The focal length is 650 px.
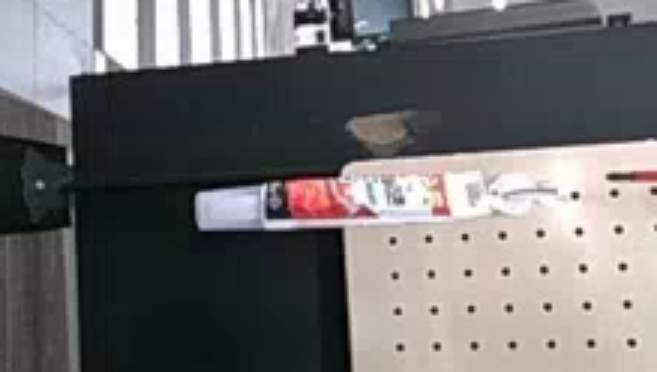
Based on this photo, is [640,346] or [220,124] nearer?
[640,346]

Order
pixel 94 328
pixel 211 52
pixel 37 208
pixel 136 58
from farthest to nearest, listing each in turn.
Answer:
pixel 211 52 > pixel 136 58 > pixel 94 328 > pixel 37 208

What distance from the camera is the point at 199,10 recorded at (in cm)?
422.6

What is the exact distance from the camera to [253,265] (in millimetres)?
598

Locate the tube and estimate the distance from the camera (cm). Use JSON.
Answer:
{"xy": [361, 196], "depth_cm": 47.4}

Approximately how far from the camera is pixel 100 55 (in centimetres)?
262.9

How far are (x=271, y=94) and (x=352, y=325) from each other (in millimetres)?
229

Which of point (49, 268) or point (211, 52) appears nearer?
point (49, 268)

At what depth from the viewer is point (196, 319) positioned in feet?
1.951

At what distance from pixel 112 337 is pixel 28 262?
11.8cm

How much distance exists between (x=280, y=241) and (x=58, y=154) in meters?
0.227

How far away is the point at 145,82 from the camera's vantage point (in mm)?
628

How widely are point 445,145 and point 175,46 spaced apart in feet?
10.771

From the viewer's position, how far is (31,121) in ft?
1.821

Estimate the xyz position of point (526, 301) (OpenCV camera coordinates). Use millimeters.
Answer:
(155, 92, 550)

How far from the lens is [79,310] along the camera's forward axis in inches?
23.69

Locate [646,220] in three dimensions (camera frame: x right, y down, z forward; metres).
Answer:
(0.245, 0.027, 0.553)

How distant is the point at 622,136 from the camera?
60.3 cm
